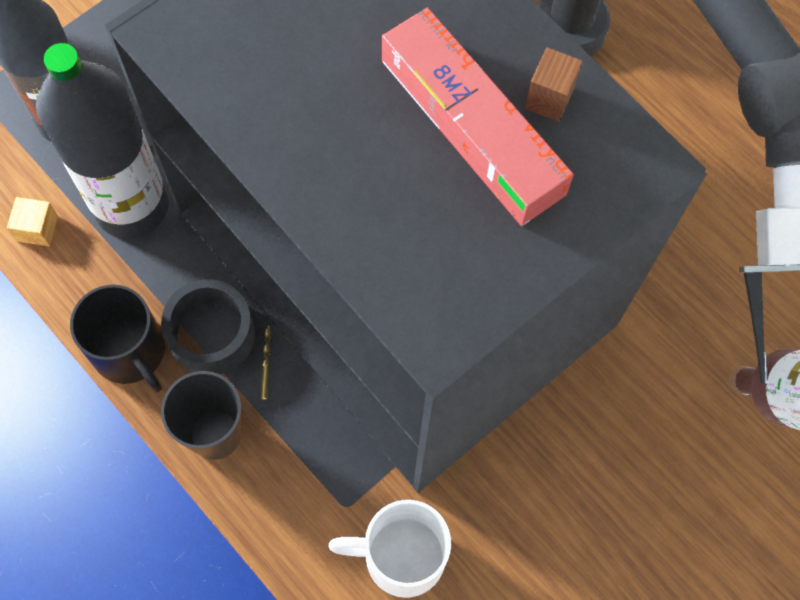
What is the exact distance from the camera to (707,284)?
4.285 ft

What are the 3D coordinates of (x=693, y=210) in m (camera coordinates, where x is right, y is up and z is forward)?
(0.343, 0.105, 1.338)

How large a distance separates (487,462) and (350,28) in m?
0.50

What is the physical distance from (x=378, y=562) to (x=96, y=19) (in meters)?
0.75

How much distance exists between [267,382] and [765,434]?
0.55m

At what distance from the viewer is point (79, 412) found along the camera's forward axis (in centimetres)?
218.4

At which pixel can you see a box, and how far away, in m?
(475,116), 0.904 m

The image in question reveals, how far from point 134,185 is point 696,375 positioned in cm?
64.5

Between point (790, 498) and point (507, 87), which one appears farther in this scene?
point (790, 498)

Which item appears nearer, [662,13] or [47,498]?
[662,13]

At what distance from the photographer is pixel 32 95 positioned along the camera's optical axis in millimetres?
1249

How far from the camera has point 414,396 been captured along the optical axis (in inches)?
41.55

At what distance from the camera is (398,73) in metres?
0.95

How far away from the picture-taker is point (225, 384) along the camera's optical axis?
115.5 cm

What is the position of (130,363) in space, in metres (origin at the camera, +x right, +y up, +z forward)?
(-0.282, -0.066, 1.199)

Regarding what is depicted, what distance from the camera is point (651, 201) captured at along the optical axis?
924 millimetres

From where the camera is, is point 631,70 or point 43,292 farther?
point 631,70

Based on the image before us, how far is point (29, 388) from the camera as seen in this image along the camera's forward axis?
2199mm
